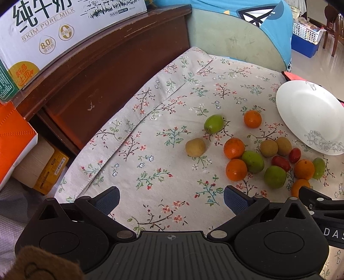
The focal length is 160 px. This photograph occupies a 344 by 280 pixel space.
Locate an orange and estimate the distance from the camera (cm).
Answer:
[252,119], 23.6 cm

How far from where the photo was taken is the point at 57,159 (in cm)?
34.4

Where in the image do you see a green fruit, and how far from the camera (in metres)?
[213, 123], 0.246 metres

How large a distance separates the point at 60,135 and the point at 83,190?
0.328ft

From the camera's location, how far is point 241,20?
0.295 meters

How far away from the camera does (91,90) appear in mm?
232

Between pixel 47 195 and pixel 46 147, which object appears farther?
pixel 47 195

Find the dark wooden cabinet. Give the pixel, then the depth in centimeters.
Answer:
(120, 71), 26.6 centimeters

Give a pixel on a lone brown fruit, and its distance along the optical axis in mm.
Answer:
(195, 147), 227 mm

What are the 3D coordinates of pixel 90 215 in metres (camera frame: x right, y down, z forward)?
(-0.044, 0.035, 0.073)

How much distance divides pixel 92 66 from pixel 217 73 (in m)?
0.301

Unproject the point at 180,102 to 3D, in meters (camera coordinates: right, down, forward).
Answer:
(0.017, -0.096, 0.319)

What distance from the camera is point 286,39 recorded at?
0.876ft

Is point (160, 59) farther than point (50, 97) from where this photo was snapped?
Yes

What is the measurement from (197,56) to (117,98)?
263 millimetres

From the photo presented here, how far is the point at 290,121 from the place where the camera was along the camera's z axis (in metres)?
0.236

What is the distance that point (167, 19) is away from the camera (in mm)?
282

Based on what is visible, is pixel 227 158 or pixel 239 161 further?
pixel 227 158

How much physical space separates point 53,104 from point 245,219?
0.261 m

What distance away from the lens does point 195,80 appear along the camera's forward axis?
366 mm

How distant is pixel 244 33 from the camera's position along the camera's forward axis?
0.325 m

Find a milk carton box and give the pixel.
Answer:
[53, 32]
